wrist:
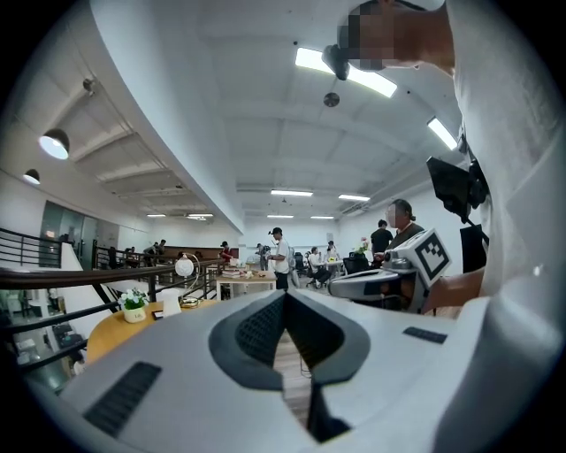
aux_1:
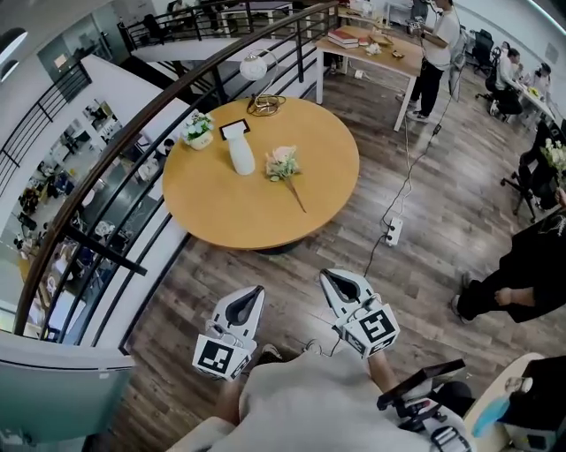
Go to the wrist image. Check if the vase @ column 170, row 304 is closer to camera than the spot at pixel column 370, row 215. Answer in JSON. {"answer": true}
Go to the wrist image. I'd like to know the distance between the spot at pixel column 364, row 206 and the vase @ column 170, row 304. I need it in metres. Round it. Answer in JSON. {"answer_m": 6.0}
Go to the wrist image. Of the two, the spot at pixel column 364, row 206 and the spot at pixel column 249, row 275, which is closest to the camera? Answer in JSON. {"answer": "spot at pixel column 249, row 275"}
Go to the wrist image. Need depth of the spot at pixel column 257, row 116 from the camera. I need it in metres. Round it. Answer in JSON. {"answer_m": 2.1}
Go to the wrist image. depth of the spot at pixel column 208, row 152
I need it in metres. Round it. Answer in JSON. {"answer_m": 2.0}
